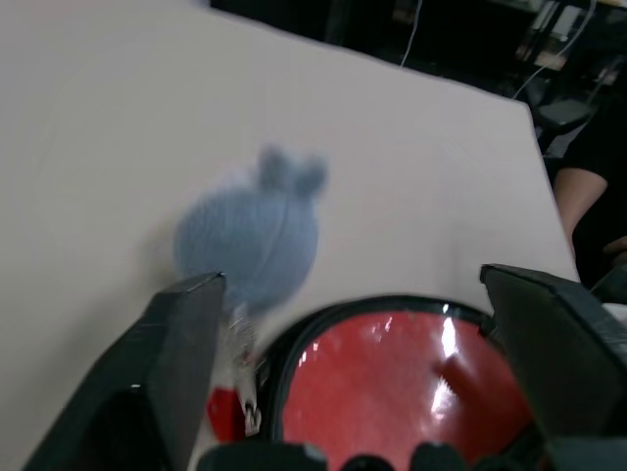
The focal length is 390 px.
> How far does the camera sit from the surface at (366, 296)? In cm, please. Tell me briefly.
From where the picture was taken, the surface at (366, 296) is about 24.3 cm away.
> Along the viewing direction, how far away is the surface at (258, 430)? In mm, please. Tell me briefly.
Seen from the camera, the surface at (258, 430) lies at a depth of 170 mm.
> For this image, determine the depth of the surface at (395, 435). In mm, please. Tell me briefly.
Measured from the camera, the surface at (395, 435) is 190 mm away.
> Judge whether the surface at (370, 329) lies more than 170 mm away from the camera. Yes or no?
yes
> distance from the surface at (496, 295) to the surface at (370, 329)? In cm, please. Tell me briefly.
A string stretched from the surface at (496, 295) to the surface at (370, 329) would measure 13.1 cm.
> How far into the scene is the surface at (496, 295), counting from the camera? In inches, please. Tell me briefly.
Relative to the camera, the surface at (496, 295) sits at a depth of 3.9 in.
